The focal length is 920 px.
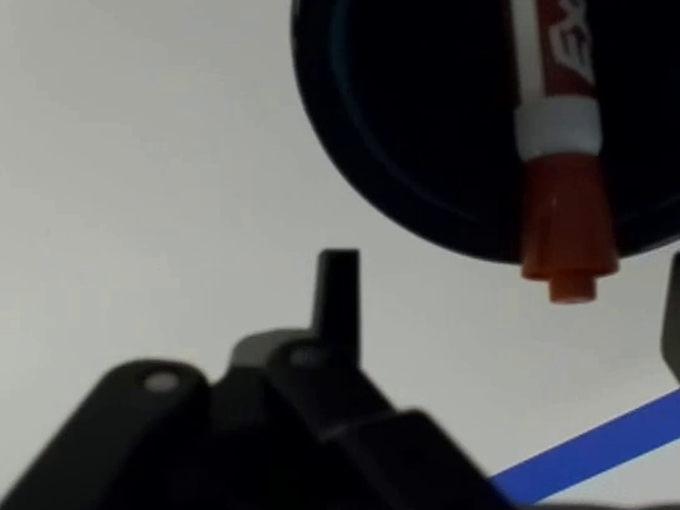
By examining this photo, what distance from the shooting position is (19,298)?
325 millimetres

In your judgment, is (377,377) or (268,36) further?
(377,377)

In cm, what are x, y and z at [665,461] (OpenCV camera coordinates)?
(12.5, 7.9, 35.6)

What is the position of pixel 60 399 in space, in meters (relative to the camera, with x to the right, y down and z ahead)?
(-0.107, 0.055, 0.356)

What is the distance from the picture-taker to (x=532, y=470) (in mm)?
365

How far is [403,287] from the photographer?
31.5 centimetres

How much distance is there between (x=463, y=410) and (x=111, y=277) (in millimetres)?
139

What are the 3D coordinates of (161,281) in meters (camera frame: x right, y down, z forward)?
(-0.062, 0.009, 0.318)

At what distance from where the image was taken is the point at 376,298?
0.318 meters

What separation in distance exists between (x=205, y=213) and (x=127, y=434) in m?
0.198

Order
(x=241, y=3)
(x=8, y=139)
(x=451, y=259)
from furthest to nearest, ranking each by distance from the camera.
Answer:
(x=451, y=259) > (x=8, y=139) > (x=241, y=3)

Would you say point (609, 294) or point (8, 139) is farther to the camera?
point (609, 294)

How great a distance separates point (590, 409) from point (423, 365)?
0.066m

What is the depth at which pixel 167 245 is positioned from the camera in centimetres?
30.9

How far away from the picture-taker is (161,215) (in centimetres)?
30.1

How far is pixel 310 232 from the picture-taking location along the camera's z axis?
30.3cm

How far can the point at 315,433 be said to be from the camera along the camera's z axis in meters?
0.105

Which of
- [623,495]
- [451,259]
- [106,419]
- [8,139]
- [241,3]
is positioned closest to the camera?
[106,419]

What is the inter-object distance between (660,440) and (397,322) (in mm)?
114

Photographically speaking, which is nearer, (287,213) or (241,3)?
(241,3)

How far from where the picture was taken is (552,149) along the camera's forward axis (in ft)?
0.597

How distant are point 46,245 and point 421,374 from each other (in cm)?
14.0

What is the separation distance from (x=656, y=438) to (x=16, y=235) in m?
0.244
